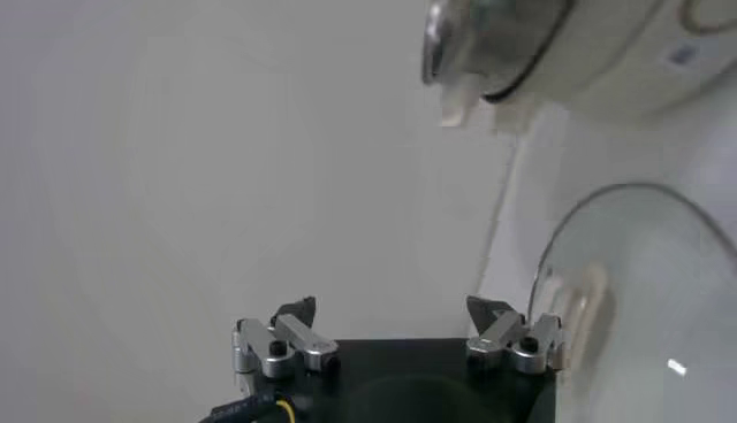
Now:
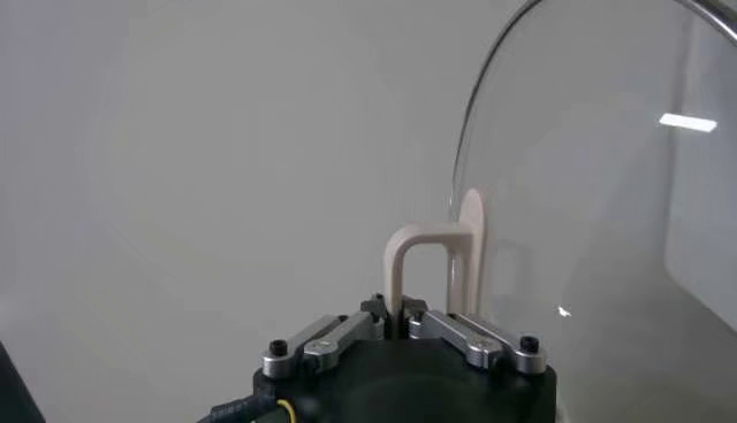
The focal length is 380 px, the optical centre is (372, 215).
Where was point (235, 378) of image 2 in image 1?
[46, 360]
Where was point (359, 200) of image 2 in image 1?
[236, 212]
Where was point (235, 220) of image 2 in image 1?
[107, 196]
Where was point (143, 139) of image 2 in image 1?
[30, 89]
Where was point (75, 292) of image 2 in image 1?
out of view
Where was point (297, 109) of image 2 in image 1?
[203, 116]
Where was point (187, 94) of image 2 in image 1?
[97, 66]
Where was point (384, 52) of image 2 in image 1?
[292, 97]
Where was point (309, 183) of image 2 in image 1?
[193, 183]
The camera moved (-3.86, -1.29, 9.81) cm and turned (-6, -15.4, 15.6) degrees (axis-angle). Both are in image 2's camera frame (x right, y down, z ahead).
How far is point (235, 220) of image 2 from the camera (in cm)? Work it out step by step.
Same point in image 1: (107, 196)
Lens distortion: small
Without the rotation = (107, 196) rotated by (6, 15.4, -15.6) degrees = (235, 211)
Shift in y = 211 − 220 = -9 px, too small to triangulate
Depth by eye ≈ 65.3 cm
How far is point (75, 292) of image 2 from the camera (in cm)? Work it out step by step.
Same point in image 1: out of view, so can't triangulate
Depth by eye ≈ 74.6 cm
